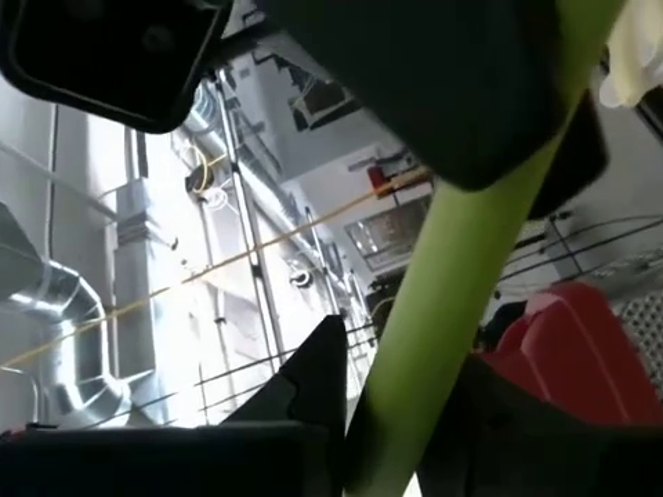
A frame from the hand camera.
By my estimate, the spot at column 600, row 210 is 2.42 m from the camera.
The scene depth at the spot at column 180, row 326 is 2.62 m.
The estimated depth of the spot at column 228, row 341 from the camera is 3.31 m.
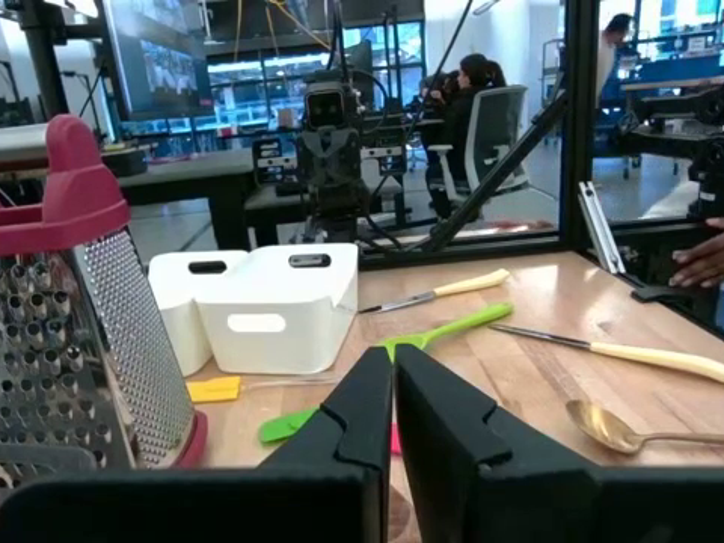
By my estimate, the spot at column 106, row 184 is 0.29 m from the camera.
The scene depth at the spot at column 457, row 395 is 0.08 m.
The estimated depth of the spot at column 490, row 148 from the camera is 3.07 m.
